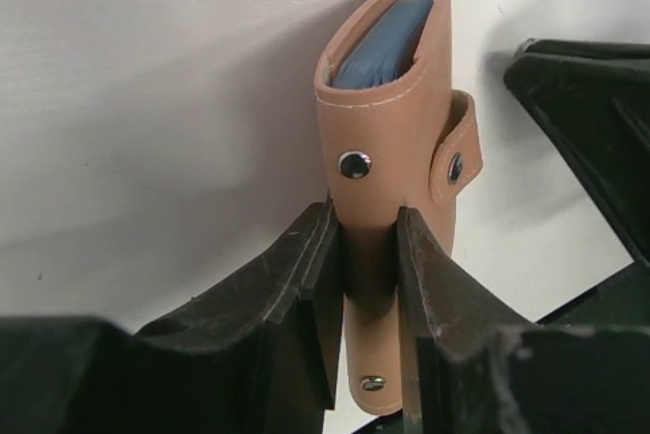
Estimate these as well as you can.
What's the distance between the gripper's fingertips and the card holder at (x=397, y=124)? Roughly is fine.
4 cm

